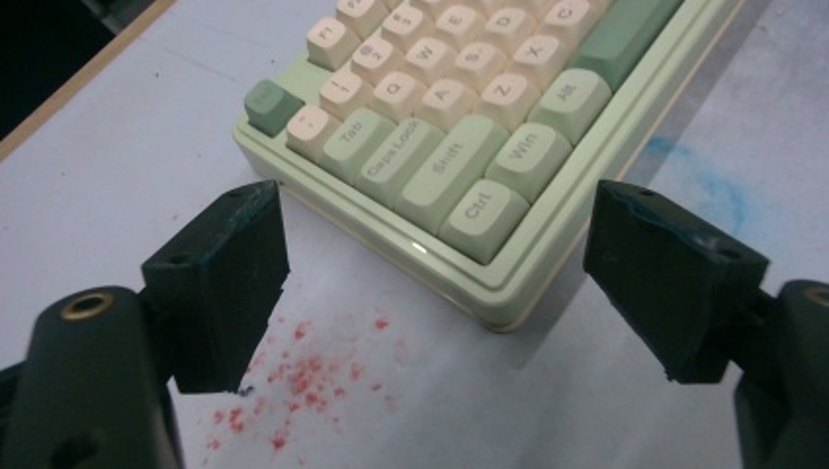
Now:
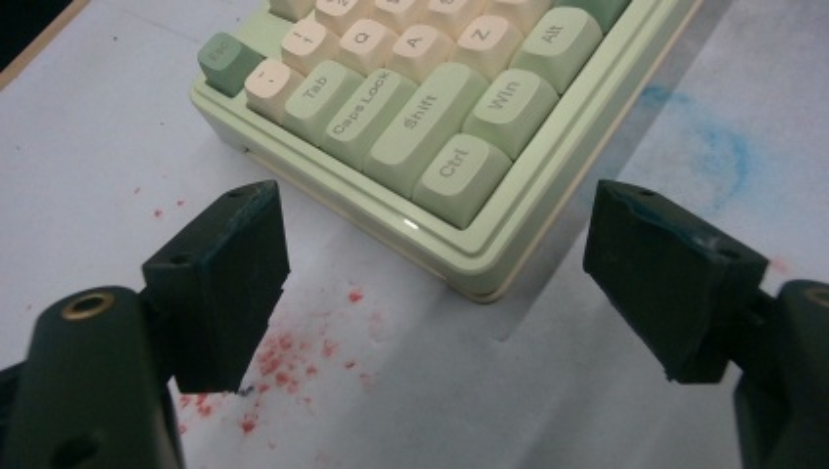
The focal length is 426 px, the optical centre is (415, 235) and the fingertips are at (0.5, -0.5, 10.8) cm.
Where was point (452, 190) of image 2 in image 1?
[477, 230]
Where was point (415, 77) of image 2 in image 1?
[443, 126]
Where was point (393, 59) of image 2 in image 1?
[423, 109]
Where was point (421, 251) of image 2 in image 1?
[445, 283]
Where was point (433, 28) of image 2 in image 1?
[458, 83]
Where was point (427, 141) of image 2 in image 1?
[454, 185]
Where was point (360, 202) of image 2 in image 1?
[390, 237]
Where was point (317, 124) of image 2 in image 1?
[353, 165]
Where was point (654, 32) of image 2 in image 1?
[657, 92]
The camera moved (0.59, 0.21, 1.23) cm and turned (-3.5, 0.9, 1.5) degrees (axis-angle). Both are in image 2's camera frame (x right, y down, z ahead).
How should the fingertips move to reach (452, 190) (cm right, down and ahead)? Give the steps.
Match in image 1: (477, 230)
Lens distortion: small
With the camera's turn undone = (477, 230) rotated by (3.5, -0.9, -1.5) degrees = (470, 202)
Disparity in x = 470 - 452 = 18 px
Pixels from centre = 470 - 415 = 55 px
Depth = (focal length * move right - pixels from centre * move ahead) / disparity = (426 * 0.59 - 55 * 1.23) / 18 = (251.34 - 67.65) / 18 = 183.69 / 18 = 10.2 cm
Right of the camera = (x - centre x) * depth / focal length = (452 - 415) * 10.2 / 426 = 0.9 cm
Down from the camera = (y - centre y) * depth / focal length = (190 - 235) * 10.2 / 426 = -1.1 cm
Offset = (right, down, depth) - fingertips = (0.9, -1.1, 10.2) - (0.5, -0.5, 10.8) = (0.4, -0.6, -0.6) cm
Would closing now pinch that exact spot? yes
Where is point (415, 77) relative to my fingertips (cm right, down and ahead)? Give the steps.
Match in image 1: (443, 126)
Lens distortion: small
With the camera's turn undone = (443, 126) rotated by (3.5, -0.9, -1.5) degrees = (433, 97)
Disparity in y = 97 - 77 = 20 px
Pixels from centre = 97 - 235 = -138 px
Depth = (focal length * move down - pixels from centre * move ahead) / disparity = (426 * 0.21 - (-138) * 1.23) / 20 = (89.46 - (-169.74)) / 20 = 259.2 / 20 = 13.0 cm
Right of the camera = (x - centre x) * depth / focal length = (415 - 415) * 13.0 / 426 = 0.0 cm
Down from the camera = (y - centre y) * depth / focal length = (77 - 235) * 13.0 / 426 = -4.8 cm
Offset = (right, down, depth) - fingertips = (0.0, -4.8, 13.0) - (0.5, -0.5, 10.8) = (-0.5, -4.3, 2.2) cm
Would closing now pinch that exact spot? no
